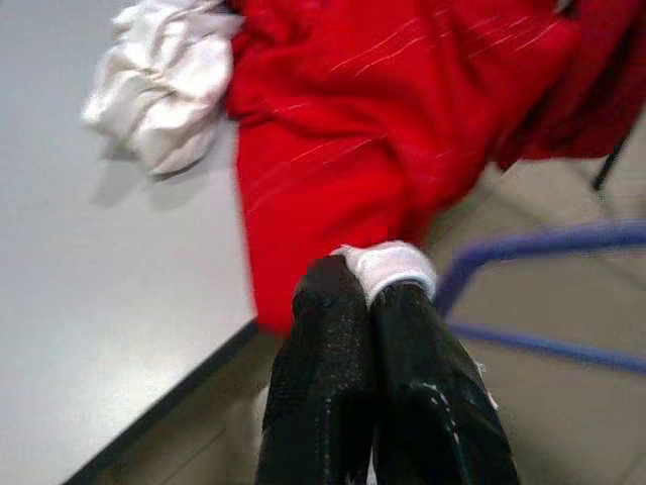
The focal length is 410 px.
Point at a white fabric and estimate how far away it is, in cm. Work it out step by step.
Location: (163, 78)
Endpoints: (102, 58), (221, 97)
Size in pixels = sqrt((221 - 102)^2 + (97 - 58)^2) = 125 px
Actual size ≈ 9.0 cm
Depth = focal length * actual size / size in pixels = 410 * 9.0 / 125 = 29.5 cm
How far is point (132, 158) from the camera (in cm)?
32.4
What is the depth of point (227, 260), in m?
0.25
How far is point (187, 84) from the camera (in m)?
0.30
